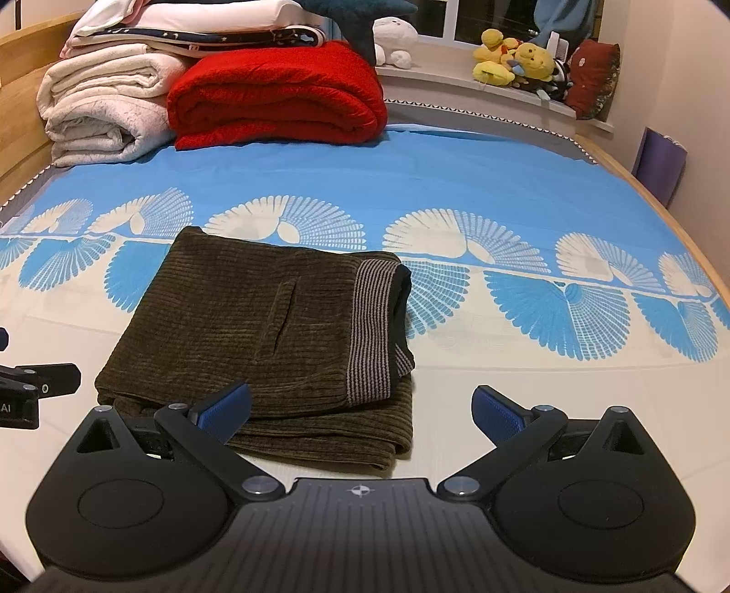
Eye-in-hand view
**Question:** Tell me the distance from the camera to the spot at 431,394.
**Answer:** 13.4 in

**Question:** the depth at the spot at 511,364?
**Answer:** 14.6 in

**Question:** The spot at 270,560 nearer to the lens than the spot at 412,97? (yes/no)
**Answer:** yes

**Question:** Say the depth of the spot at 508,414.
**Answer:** 3.8 in

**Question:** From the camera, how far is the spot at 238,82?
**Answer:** 25.2 in

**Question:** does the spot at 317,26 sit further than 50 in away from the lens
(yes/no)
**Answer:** no

